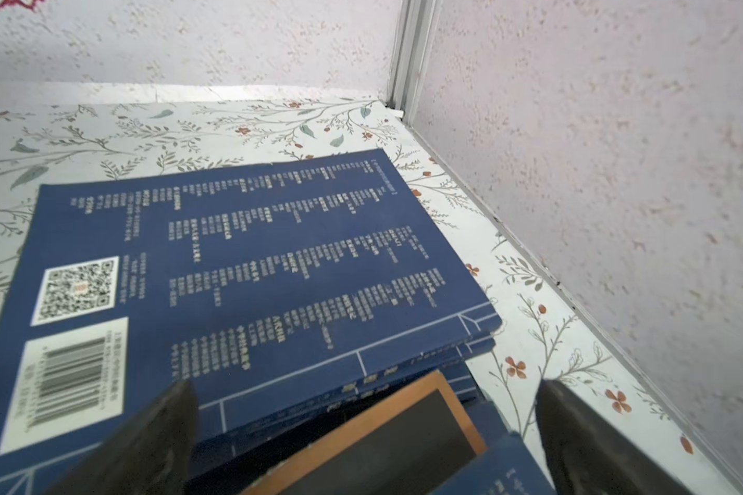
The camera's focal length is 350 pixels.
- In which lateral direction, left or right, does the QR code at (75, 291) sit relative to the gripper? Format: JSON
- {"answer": "left"}
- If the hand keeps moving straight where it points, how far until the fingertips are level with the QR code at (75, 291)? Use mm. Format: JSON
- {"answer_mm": 53}
